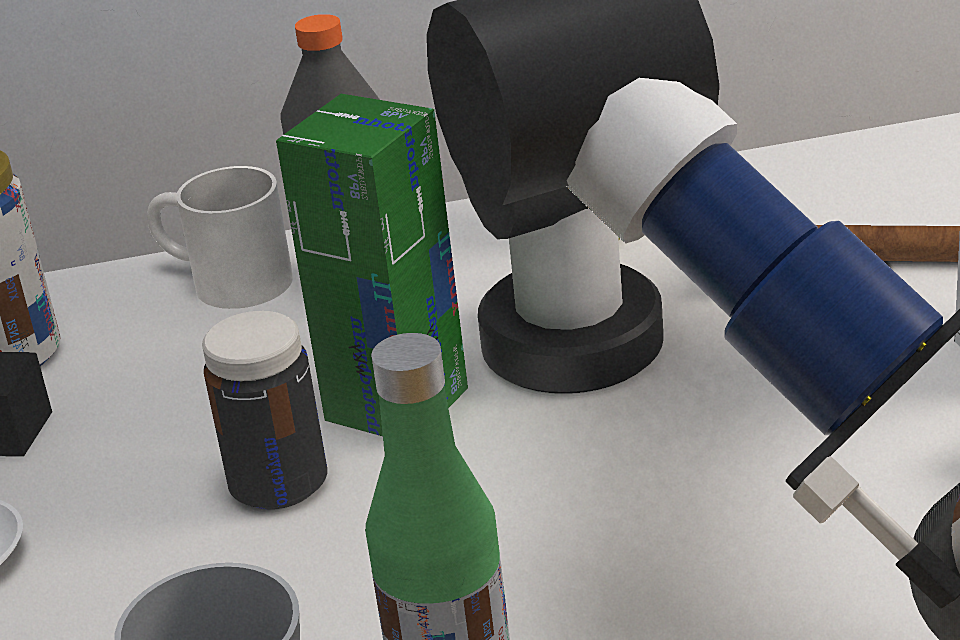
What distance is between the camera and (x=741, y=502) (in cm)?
102.4

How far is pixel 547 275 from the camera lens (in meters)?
1.117

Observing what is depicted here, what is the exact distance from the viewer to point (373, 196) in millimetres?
1013

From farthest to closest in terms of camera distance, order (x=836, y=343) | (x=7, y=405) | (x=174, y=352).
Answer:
(x=174, y=352)
(x=7, y=405)
(x=836, y=343)

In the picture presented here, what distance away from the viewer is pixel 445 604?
80.0 centimetres

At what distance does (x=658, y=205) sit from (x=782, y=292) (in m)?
0.067

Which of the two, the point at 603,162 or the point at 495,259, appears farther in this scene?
the point at 495,259

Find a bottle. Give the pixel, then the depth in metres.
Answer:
[429, 510], 0.782 metres

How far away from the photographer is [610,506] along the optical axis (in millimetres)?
1032

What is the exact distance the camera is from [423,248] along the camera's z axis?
3.502ft

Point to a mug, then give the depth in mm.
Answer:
[231, 240], 1239 mm

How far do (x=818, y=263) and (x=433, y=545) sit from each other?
0.209m

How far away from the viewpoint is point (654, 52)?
757 mm

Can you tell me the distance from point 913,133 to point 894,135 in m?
0.015

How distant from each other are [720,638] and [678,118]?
31.1cm

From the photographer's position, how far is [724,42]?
159.3 centimetres

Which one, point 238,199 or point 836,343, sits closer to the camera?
point 836,343

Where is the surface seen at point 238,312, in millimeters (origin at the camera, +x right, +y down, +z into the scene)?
(-172, -5, 1263)

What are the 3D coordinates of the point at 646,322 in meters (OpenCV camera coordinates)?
(0.107, 0.002, 1.136)
